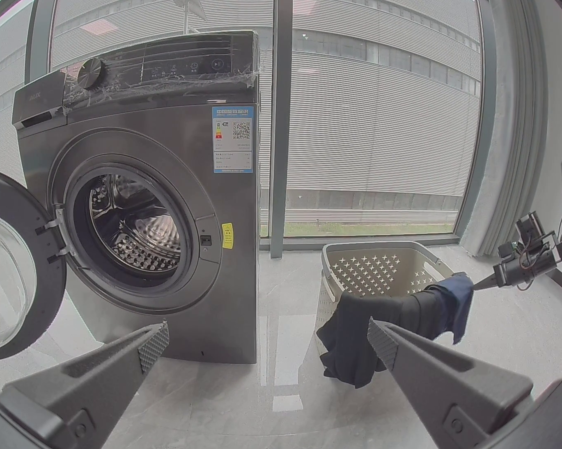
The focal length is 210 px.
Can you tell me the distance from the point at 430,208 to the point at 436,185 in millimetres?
172

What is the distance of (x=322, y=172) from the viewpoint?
1157 millimetres

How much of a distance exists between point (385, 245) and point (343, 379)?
1.399 ft

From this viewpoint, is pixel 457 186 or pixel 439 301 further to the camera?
pixel 457 186

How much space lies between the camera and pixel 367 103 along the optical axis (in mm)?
997

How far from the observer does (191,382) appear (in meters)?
0.523

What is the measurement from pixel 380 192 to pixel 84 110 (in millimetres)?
1389

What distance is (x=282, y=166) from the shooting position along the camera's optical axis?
98.3cm

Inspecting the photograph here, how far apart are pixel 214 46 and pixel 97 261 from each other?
0.551 m

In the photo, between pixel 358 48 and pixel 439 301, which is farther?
pixel 358 48

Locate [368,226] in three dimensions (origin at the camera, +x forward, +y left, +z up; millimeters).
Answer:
(1358, -572, -12)

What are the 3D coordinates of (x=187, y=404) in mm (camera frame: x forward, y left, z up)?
(458, 252, -515)

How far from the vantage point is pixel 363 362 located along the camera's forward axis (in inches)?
17.08

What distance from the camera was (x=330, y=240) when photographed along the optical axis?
1.304m

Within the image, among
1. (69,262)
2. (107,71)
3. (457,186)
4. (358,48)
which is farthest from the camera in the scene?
(457,186)

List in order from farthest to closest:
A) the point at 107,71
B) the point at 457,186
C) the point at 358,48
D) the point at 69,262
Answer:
the point at 457,186
the point at 358,48
the point at 69,262
the point at 107,71

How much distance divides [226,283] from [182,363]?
402 millimetres

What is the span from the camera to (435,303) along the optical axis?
0.440 metres

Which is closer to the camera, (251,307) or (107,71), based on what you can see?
(107,71)

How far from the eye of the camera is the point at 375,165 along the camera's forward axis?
1.166m

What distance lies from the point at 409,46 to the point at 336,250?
1199 millimetres

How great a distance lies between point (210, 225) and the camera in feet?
1.289

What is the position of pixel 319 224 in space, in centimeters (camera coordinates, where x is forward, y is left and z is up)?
(130.9, -24.0, 0.3)
